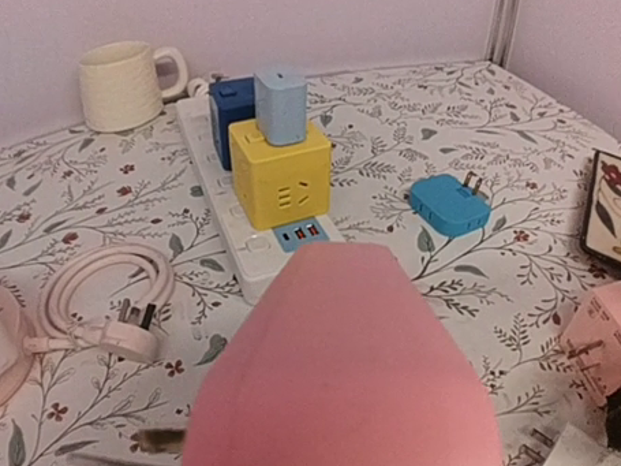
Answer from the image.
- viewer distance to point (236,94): 0.372 m
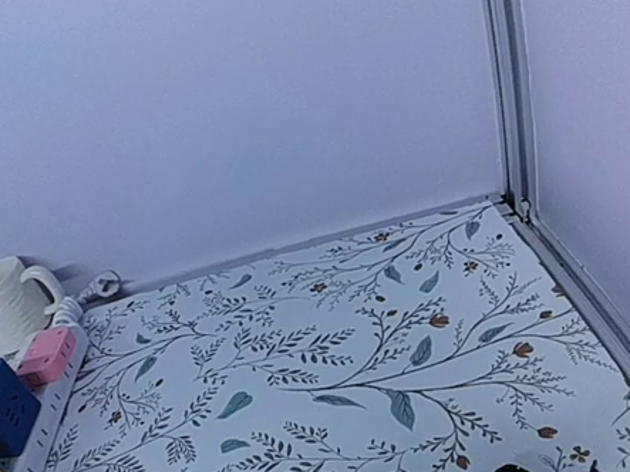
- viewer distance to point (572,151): 0.399 m
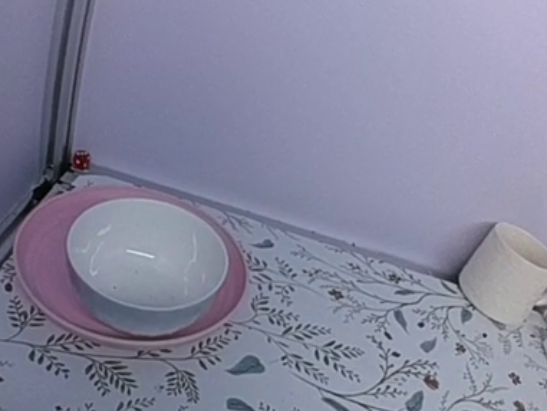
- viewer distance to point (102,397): 0.298 m
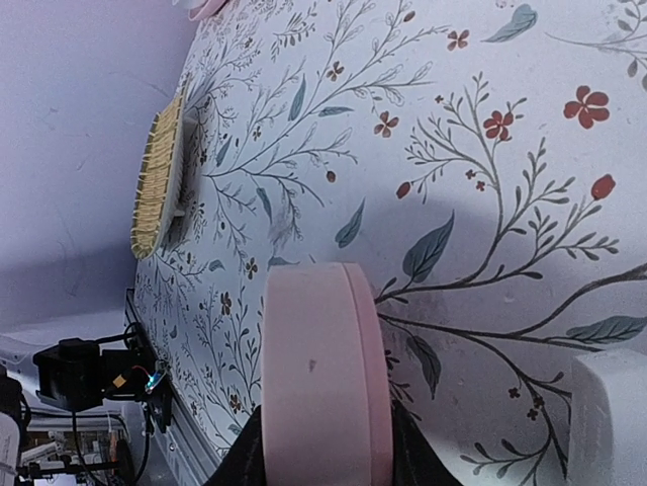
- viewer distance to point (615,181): 0.082 m
